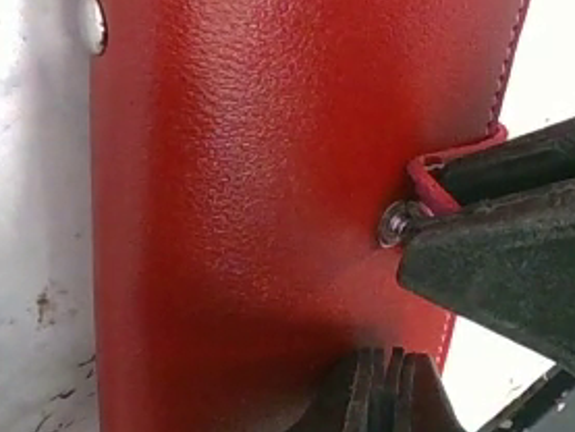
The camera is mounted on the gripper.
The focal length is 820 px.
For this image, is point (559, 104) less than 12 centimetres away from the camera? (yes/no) No
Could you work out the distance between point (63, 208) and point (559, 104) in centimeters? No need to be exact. Estimated: 12 centimetres.
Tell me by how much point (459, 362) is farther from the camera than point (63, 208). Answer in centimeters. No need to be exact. By about 10 centimetres.
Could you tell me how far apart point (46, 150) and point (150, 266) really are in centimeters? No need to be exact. That's roughly 2 centimetres.
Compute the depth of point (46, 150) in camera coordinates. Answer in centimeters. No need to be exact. About 11 centimetres.
